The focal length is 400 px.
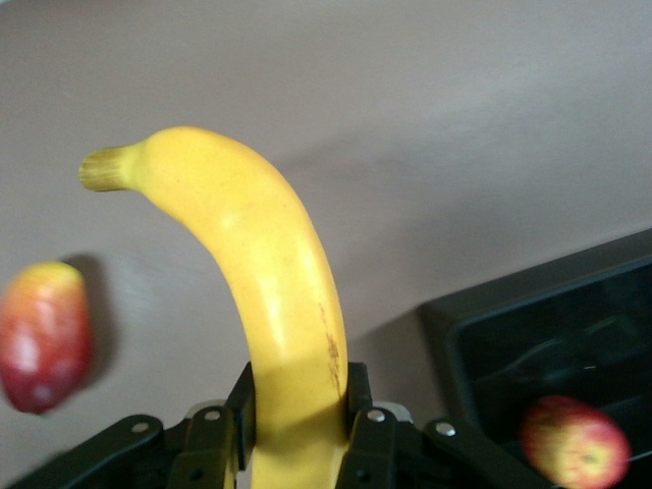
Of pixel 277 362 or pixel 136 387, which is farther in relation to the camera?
pixel 136 387

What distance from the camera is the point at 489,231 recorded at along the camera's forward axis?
0.374 metres

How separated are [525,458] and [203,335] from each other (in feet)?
1.103

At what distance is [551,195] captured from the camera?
377mm

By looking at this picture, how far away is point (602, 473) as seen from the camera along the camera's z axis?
12.55 inches

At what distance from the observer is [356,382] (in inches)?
5.59

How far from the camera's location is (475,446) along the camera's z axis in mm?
102

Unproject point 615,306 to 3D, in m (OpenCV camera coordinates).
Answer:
(0.283, 0.057, 0.386)

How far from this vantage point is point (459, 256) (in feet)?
1.225

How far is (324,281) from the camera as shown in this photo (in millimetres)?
133

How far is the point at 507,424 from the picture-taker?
385 mm

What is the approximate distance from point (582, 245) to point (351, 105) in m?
0.261

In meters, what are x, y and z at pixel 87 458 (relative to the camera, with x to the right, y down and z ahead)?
(-0.059, 0.051, 0.095)

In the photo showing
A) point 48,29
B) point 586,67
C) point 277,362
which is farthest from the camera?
point 586,67

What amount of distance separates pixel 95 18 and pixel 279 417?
0.374 m

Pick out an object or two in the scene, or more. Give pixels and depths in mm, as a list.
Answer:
- banana (270, 295): 129 mm

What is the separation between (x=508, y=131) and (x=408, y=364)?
0.787ft
